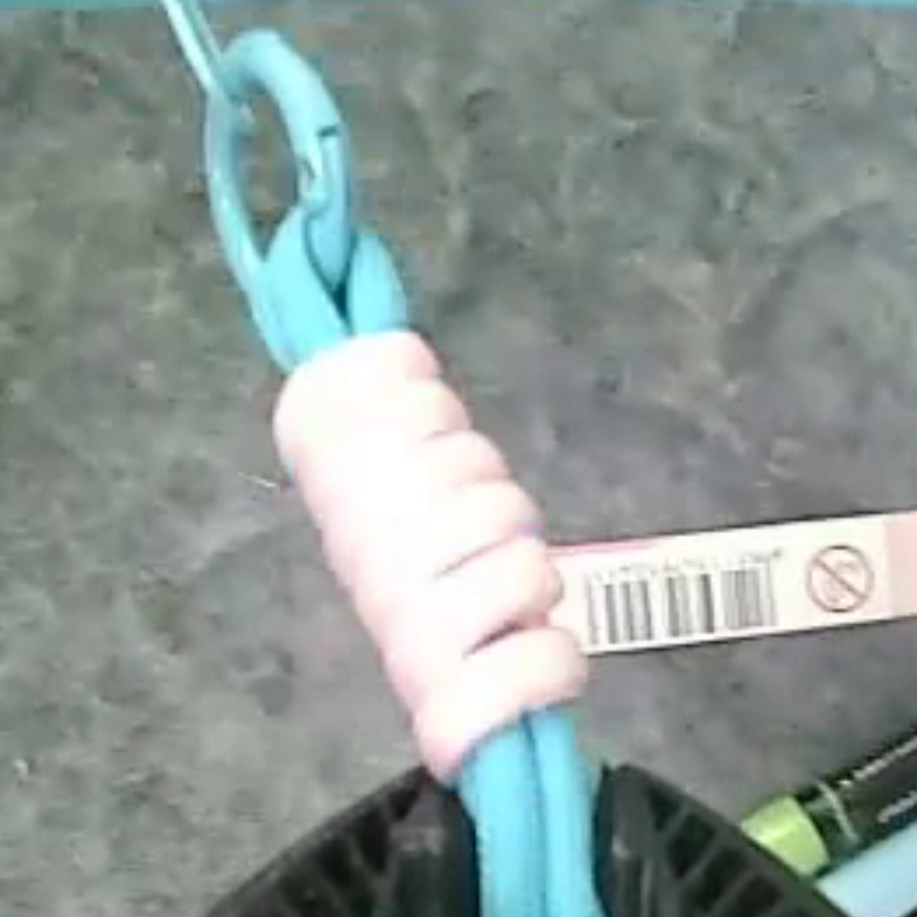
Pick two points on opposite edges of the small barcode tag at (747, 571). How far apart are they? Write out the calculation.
Real size: about 1.6 cm
Opposite edges: (743, 529), (754, 633)
Apparent size = sqrt((754 - 743)^2 + (633 - 529)^2) = 105 px
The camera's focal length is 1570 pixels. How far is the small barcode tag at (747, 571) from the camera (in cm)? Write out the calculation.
Depth = focal length * real size / apparent size = 1570 * 1.6 / 105 = 23.9 cm
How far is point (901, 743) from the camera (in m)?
0.243
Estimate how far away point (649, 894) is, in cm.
12.1
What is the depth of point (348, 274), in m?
0.135
